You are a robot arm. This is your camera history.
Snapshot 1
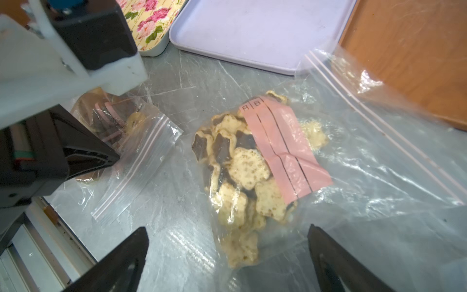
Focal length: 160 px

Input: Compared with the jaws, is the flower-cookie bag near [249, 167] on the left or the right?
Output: right
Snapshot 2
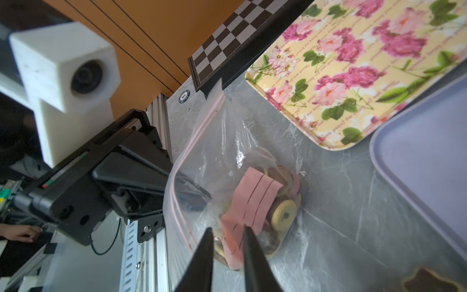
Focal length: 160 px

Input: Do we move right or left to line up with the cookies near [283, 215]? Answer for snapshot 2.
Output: right
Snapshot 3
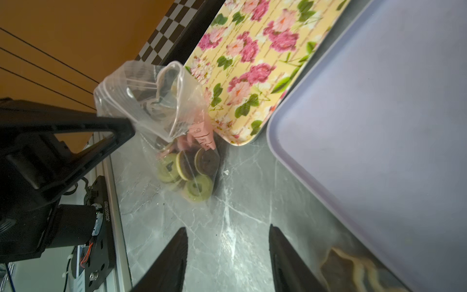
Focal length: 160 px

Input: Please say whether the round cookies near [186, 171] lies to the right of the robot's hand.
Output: no
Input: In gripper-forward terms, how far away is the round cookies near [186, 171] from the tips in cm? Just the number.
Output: 7.9
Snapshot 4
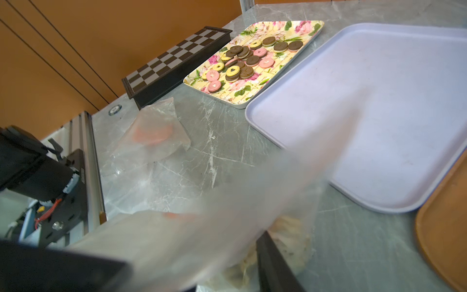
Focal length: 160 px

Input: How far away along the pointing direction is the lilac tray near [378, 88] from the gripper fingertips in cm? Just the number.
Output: 17.7
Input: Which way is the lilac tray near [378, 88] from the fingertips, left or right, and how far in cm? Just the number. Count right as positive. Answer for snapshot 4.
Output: +21.1
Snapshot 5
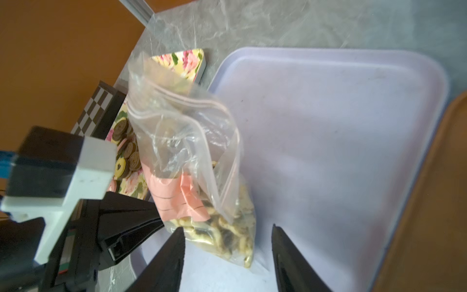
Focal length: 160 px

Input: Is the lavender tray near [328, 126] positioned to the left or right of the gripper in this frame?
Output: right
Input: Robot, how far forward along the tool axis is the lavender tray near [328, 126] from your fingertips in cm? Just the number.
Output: 7.8
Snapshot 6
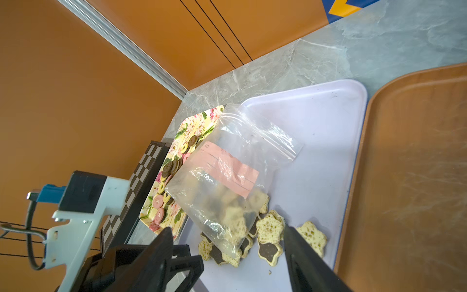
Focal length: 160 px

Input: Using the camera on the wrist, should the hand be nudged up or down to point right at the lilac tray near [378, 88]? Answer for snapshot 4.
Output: up
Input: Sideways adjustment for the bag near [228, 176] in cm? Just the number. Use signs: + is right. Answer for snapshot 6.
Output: -0.2
